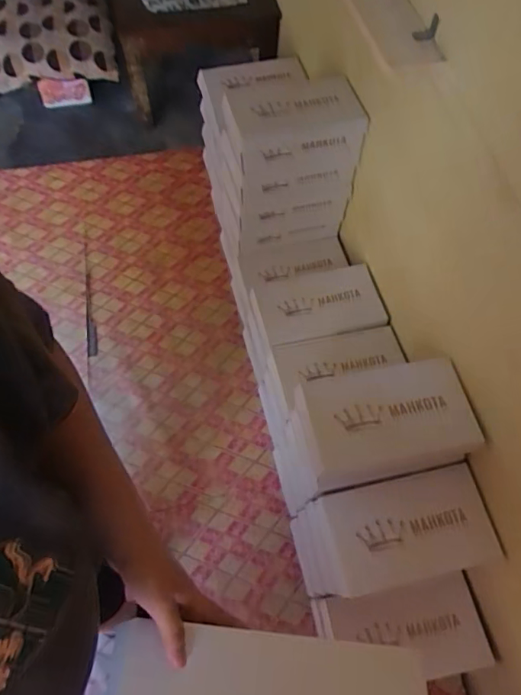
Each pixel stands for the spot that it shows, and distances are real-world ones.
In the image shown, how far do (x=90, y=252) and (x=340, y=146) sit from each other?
0.82m

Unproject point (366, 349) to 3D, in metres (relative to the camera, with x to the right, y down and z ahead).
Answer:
(0.237, 0.004, 1.176)

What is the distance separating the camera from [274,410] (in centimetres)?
123.0

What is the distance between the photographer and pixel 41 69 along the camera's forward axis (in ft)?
4.96

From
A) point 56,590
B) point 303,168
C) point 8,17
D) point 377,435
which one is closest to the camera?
point 56,590

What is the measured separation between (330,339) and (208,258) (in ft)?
1.83

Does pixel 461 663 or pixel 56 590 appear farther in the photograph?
pixel 461 663

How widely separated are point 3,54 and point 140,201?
0.57m

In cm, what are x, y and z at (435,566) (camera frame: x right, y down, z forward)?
(30.1, 37.6, 92.3)

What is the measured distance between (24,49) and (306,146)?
1.00 meters

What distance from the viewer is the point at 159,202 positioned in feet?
5.41

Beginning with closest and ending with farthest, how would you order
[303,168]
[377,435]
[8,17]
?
[377,435] < [303,168] < [8,17]

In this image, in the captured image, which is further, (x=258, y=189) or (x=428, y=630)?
(x=258, y=189)

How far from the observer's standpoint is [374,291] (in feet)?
3.99

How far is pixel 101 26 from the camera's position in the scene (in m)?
1.48

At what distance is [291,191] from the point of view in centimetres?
122.5

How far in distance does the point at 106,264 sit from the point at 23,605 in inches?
54.05

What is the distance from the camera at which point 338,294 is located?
1.22 meters

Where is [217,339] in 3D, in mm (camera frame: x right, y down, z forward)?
(-122, -22, 1469)

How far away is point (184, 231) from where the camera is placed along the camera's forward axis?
162.3cm

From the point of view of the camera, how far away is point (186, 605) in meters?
0.48

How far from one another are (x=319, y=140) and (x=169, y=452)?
82.2 cm

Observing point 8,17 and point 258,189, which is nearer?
point 258,189
